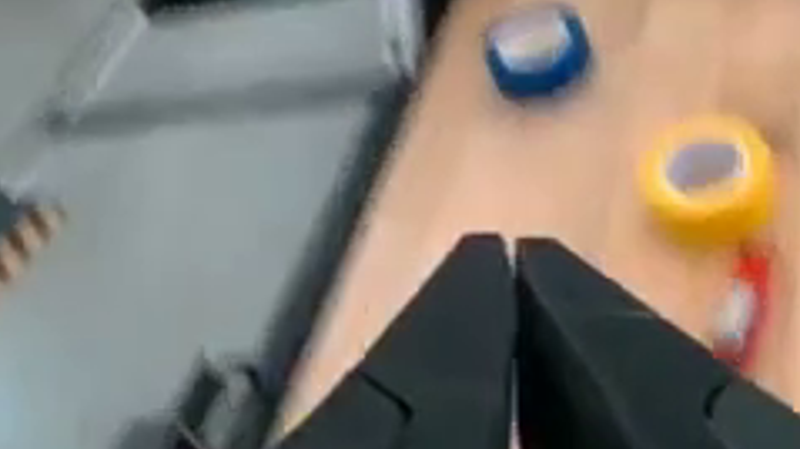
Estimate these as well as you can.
If this photo were printed on clear film and viewed from the front, would the yellow roll seen at (707, 175) be on the right or left of the blue roll seen at (530, 51)?
right
A puck slides from the blue roll seen at (530, 51) horizontally toward the right border of the image. Will it go over the image's central vertical line?
no
